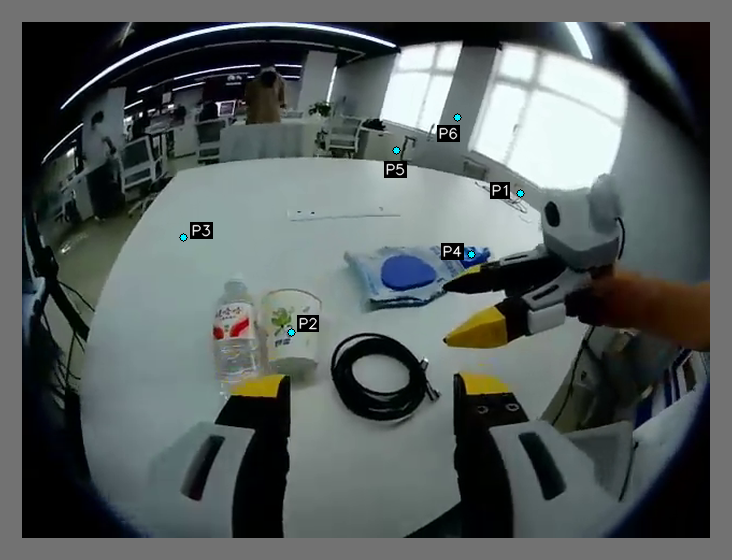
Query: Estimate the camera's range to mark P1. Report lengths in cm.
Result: The depth of mark P1 is 153.9 centimetres.
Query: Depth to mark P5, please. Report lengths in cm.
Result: Mark P5 lies at roughly 322.5 centimetres from the camera.
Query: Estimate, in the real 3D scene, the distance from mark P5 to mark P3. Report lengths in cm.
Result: The direct distance between mark P5 and mark P3 works out to 356.9 centimetres.
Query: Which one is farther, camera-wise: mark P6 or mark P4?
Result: Ranking mark P6 and mark P4 by depth, the farther comes out as mark P6.
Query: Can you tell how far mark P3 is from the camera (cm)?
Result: The estimated depth of mark P3 from the camera is 35.4 centimetres.
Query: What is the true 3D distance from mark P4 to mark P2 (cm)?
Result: Taking depth into account, mark P4 and mark P2 are 44.4 centimetres apart.
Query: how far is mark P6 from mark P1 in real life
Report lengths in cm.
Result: The vector from mark P1 to mark P6 has a length of 165.0 centimetres.
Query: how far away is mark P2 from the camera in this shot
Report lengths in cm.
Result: The distance from the camera to mark P2 is 21.3 centimetres.
